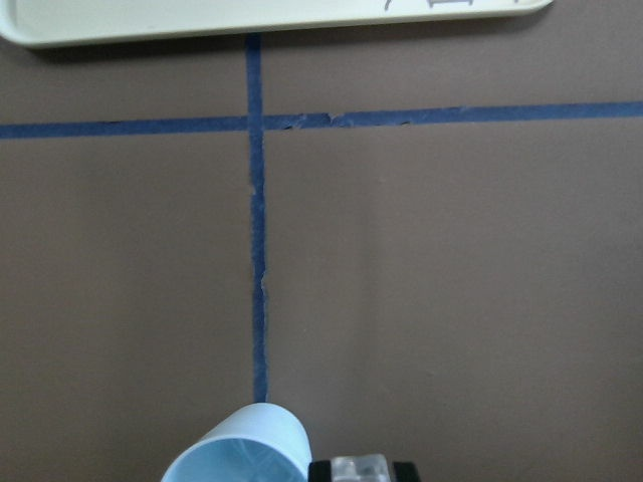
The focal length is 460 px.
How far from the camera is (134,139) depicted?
0.31 meters

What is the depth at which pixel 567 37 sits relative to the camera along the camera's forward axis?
0.980 feet

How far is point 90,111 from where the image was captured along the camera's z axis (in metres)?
0.31

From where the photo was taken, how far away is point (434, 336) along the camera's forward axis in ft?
0.97

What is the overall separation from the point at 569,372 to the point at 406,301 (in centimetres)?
11.0

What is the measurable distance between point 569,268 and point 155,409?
0.915ft

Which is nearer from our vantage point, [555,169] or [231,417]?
[231,417]

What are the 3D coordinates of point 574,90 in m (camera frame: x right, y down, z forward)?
(0.161, -0.095, 0.297)

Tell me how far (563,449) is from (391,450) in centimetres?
10.7

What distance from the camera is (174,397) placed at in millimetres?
299

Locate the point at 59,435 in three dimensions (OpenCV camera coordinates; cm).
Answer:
(-17.1, 12.7, 30.0)

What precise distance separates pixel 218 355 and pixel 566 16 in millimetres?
314

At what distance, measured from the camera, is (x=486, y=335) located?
0.964 ft

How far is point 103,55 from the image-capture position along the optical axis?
0.31m

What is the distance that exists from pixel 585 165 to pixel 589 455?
0.598ft

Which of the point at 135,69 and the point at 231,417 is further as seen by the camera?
the point at 135,69

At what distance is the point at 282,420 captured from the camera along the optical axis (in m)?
0.27

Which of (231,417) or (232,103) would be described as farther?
(232,103)

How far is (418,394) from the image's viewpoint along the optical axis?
0.29 metres

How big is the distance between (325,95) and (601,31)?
183mm

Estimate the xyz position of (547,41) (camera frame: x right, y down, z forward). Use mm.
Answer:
(145, -128, 299)
